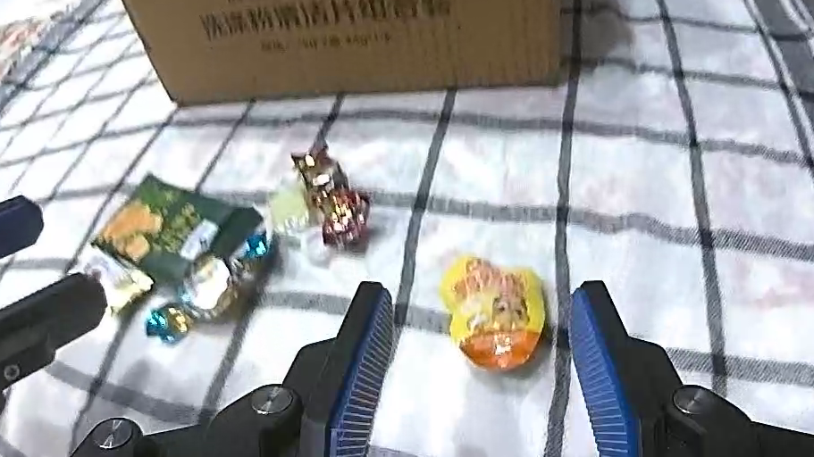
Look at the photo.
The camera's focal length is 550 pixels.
Operator: Can you estimate how wide the candy wrapper seen at <495, 304> actually is?
1: 7 cm
2: 2 cm
3: 3 cm
Robot: 3
Operator: How far into the scene is the candy wrapper seen at <495, 304>, counting from the camera?
1: 17 cm
2: 26 cm
Robot: 1
